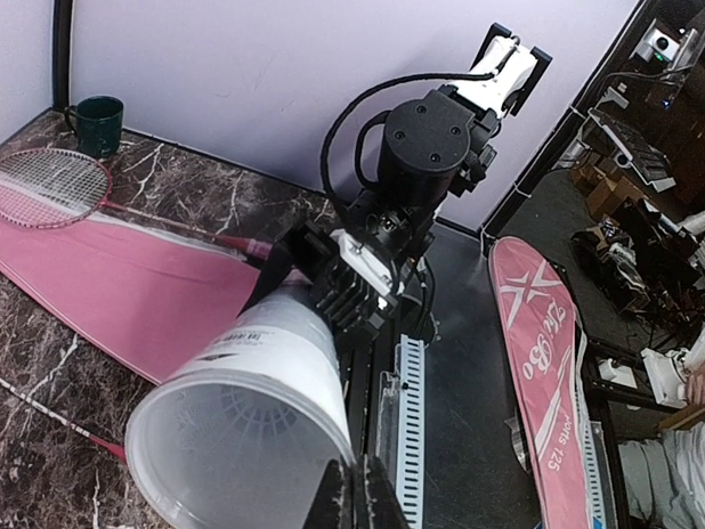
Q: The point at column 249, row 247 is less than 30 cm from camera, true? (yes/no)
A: No.
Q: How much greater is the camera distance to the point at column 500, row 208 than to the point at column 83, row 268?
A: Close to 35.4 cm.
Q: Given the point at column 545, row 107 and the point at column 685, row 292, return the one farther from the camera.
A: It would be the point at column 685, row 292.
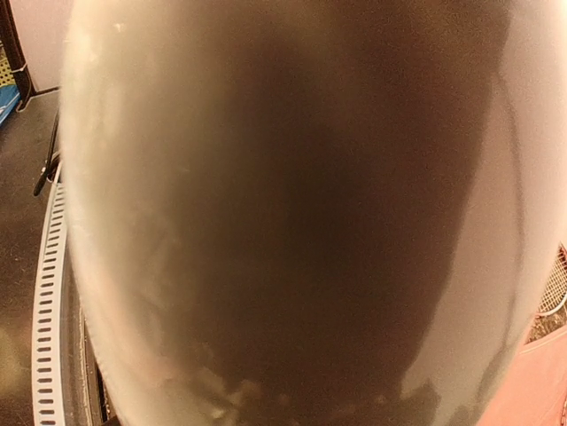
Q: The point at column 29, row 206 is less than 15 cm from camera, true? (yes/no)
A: No.
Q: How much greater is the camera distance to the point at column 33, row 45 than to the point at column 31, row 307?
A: Close to 19.6 cm.
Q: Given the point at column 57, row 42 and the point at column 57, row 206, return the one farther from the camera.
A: It would be the point at column 57, row 42.
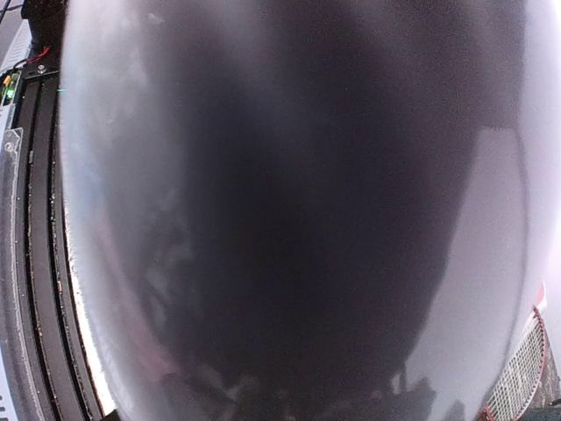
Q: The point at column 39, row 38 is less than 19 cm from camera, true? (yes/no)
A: No.
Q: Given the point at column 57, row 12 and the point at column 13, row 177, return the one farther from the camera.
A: It would be the point at column 57, row 12.
